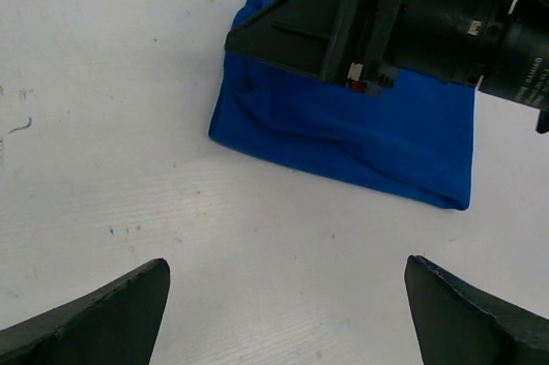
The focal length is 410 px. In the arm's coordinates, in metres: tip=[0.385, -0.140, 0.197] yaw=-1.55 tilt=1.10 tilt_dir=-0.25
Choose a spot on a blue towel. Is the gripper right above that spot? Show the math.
Blue towel: pixel (403, 143)
Going straight down, the gripper lands at: (183, 267)
Offset right in the picture ≈ 0.221 m
Offset up in the picture ≈ 0.132 m
Picture right, in the arm's axes = (cos(yaw), sin(yaw)) = (cos(-1.55), sin(-1.55)) = (0.021, -1.000)
Picture up, in the arm's axes = (-sin(yaw), cos(yaw)) = (1.000, 0.021)
Move = offset right × picture right + offset up × picture up = 0.221 × (0.021, -1.000) + 0.132 × (1.000, 0.021) = (0.137, -0.218) m
Target = tip + move = (0.385, -0.140) + (0.137, -0.218) = (0.522, -0.358) m
Length of the move = √(0.137² + (-0.218)²) = 0.257 m
Lined up (within 0.02 m)? 0.257 ≥ 0.02, so no
